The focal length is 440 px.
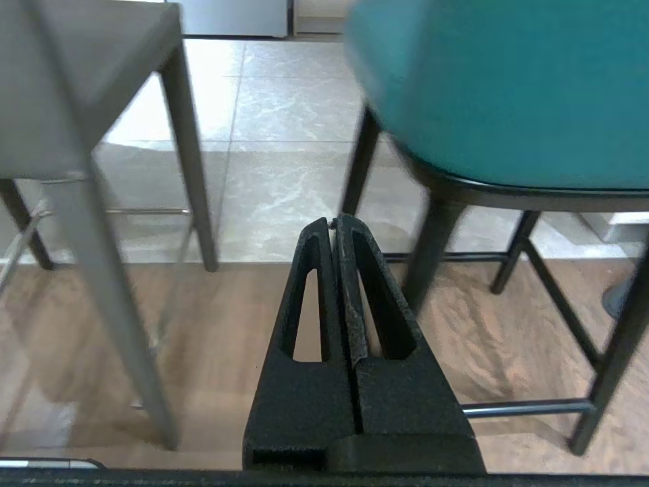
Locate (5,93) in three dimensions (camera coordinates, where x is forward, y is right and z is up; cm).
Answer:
(30.7, -23.7, 11.2)

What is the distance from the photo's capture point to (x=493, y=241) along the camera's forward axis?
115.8cm

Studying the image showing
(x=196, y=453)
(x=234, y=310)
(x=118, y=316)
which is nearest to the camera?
(x=118, y=316)

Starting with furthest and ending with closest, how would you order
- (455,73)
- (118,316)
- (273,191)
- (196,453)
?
(273,191), (196,453), (118,316), (455,73)

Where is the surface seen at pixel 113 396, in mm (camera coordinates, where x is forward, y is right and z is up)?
(763, -383, -276)

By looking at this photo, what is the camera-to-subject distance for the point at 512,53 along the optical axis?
0.290m

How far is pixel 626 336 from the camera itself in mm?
608

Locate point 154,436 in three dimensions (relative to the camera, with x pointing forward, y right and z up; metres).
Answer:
(0.717, -0.288, -0.327)

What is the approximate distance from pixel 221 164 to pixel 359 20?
911mm

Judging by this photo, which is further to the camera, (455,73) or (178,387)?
(178,387)

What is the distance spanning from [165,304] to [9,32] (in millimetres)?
705

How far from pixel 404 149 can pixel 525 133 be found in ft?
0.347

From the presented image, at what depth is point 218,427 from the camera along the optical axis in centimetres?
74.2

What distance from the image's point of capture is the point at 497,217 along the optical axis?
4.089ft

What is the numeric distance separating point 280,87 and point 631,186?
1.641 m

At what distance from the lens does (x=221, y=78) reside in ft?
6.111

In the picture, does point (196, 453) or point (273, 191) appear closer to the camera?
point (196, 453)

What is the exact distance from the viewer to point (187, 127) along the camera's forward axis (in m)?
0.741

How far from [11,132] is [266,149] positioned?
1132mm

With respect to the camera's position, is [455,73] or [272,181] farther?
[272,181]

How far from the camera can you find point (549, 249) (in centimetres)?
114.4

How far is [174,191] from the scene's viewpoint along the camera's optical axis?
4.053ft

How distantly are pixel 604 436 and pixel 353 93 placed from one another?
1.468 metres
